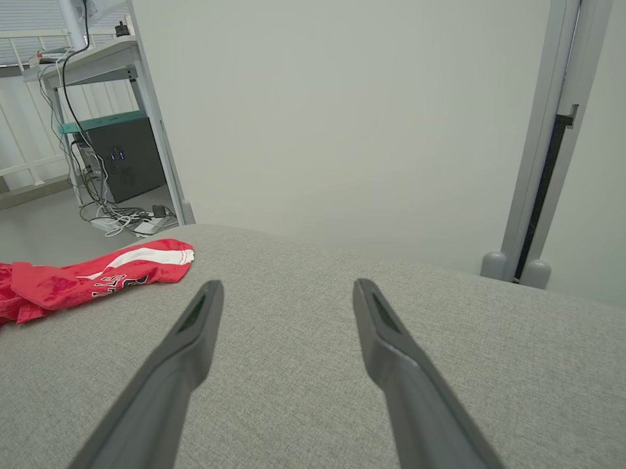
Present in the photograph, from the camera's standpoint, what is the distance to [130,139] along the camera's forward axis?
6.351ft

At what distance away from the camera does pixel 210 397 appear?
21.7 cm

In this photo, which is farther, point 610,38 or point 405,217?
point 405,217

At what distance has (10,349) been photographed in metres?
0.288

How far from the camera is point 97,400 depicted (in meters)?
0.222

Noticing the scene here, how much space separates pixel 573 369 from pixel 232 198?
89.0 centimetres

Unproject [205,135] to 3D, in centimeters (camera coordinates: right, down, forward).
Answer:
(-31.1, -28.6, 93.2)

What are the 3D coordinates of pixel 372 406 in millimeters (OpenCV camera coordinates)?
(39, 112, 204)

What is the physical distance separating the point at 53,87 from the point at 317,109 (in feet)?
5.047

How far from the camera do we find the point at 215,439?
0.622ft

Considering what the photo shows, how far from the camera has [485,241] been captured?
643mm

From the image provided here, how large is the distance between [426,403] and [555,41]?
607mm

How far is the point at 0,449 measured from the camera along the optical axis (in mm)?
193

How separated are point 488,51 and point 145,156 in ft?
6.693

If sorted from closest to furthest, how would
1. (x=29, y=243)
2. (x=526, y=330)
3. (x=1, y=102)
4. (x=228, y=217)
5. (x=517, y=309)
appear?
(x=526, y=330) → (x=517, y=309) → (x=228, y=217) → (x=29, y=243) → (x=1, y=102)

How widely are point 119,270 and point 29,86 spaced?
2628mm

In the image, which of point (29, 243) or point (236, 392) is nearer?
point (236, 392)

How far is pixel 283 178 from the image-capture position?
845mm

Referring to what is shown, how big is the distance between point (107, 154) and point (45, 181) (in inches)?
35.70

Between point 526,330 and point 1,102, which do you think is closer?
point 526,330

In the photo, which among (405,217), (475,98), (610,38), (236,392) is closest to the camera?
(236,392)

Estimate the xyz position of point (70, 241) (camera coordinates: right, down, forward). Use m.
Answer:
(-1.184, 0.029, 1.466)

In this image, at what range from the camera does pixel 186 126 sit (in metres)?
0.959
